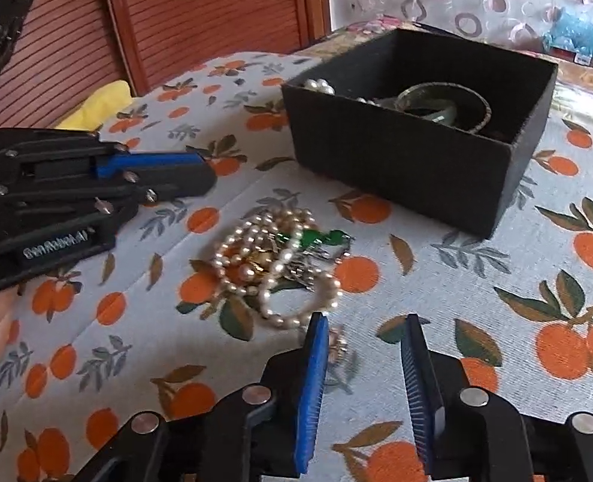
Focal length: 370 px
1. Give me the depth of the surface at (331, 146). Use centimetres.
19.7 centimetres
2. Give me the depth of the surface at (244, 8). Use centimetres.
100.2 centimetres
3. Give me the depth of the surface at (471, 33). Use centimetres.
163.4 centimetres
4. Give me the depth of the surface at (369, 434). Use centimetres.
11.7 centimetres
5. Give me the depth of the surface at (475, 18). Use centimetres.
156.3 centimetres
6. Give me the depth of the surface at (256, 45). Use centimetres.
110.8 centimetres
